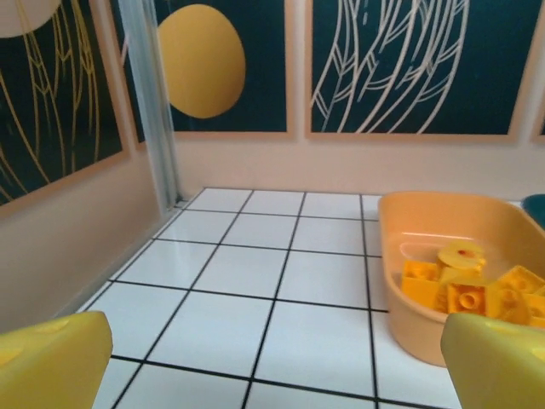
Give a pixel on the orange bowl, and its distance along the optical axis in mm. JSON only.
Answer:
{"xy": [426, 214], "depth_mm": 451}

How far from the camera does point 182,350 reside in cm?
30.7

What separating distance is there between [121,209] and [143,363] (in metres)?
0.310

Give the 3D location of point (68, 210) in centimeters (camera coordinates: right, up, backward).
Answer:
(-26.4, -0.6, -43.6)

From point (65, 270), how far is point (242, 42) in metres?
0.426

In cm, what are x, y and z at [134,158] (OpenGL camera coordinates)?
(-23.3, 8.3, -57.4)

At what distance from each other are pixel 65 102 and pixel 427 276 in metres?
0.472

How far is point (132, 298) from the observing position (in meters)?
0.375

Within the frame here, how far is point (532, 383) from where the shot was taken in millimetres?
64

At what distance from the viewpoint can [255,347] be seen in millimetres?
308

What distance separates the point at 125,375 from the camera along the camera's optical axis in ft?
0.935

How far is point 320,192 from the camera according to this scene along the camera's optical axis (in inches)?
24.62

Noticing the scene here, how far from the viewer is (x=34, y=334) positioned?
0.076 meters

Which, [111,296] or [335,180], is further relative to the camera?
[335,180]

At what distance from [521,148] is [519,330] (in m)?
0.570

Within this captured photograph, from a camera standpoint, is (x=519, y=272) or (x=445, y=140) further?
(x=445, y=140)

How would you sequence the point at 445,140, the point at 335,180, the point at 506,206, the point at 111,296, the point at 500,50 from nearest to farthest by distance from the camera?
the point at 111,296
the point at 506,206
the point at 500,50
the point at 445,140
the point at 335,180

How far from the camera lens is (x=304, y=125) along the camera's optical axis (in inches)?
22.84
